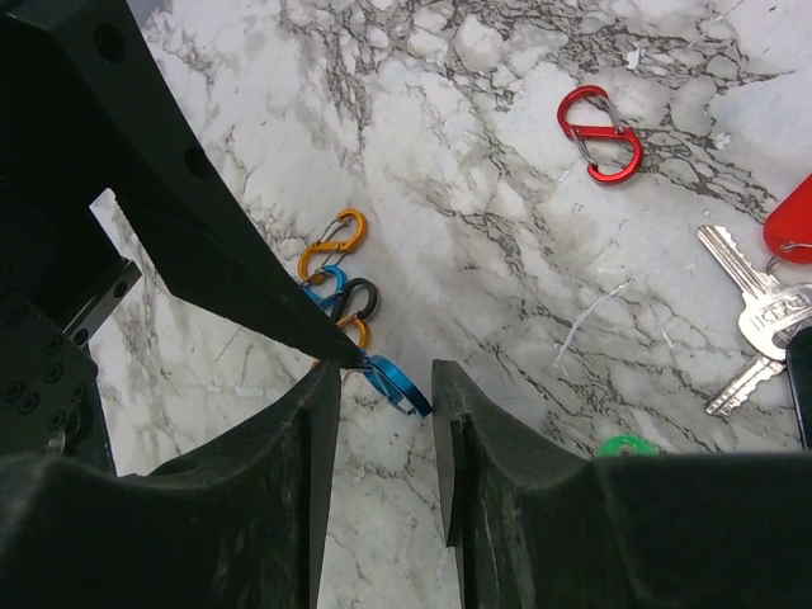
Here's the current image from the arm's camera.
Input: Bucketing x into two bins where bin 0 is the right half, which does the red clip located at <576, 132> fall in, column 0 or column 1?
Output: Column 0.
Input: If the gripper must move away from the red clip, should it shift right or left in this view?
Output: Left.
Input: Cropping in from just one edge, from which edge, bottom or top, would the red clip survive longer than the red-tagged key located at <788, 229>?
Output: Bottom.
